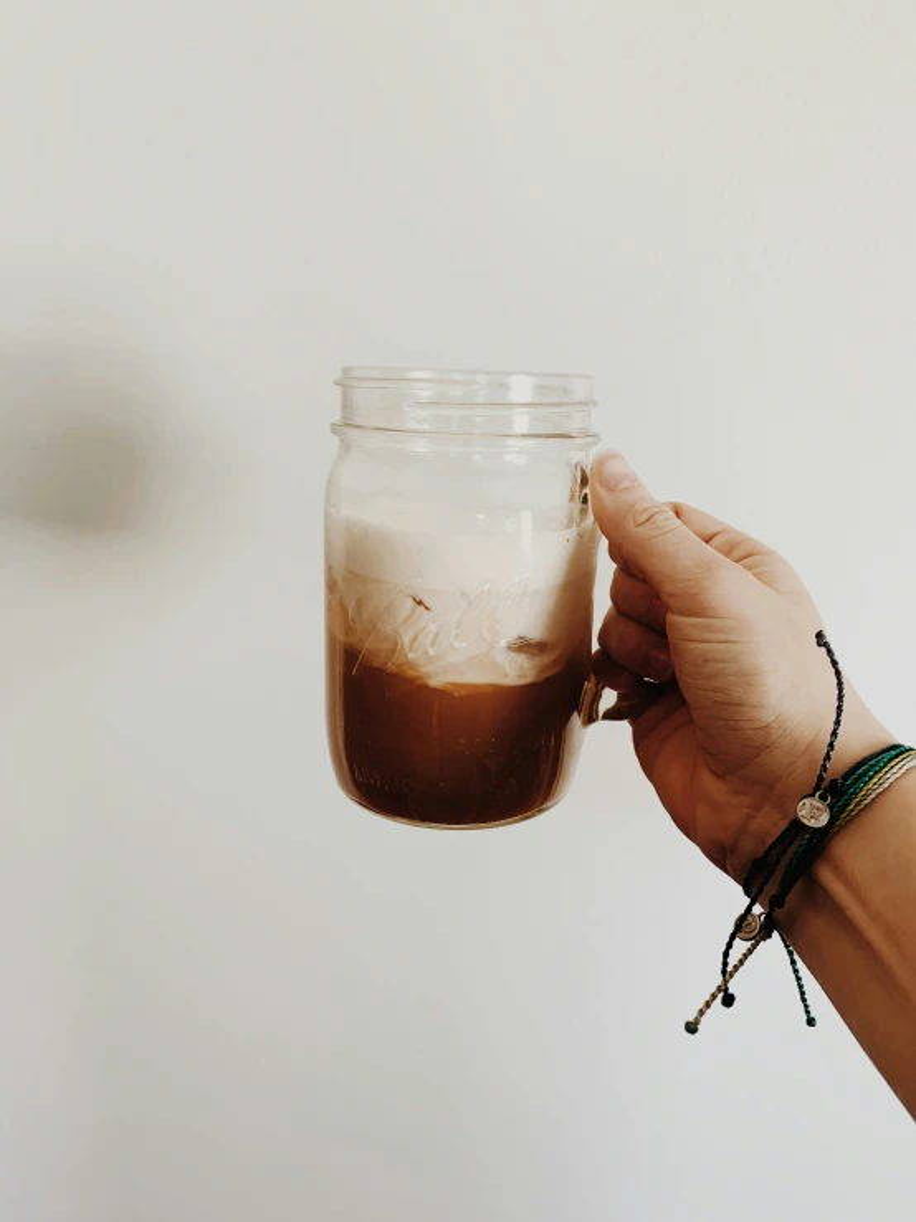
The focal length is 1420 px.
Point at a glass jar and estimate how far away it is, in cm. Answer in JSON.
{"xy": [458, 592], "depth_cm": 39.4}
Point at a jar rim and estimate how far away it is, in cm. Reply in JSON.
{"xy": [480, 386], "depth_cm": 40.5}
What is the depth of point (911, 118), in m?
0.458
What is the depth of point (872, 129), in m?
0.459
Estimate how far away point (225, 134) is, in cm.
44.9
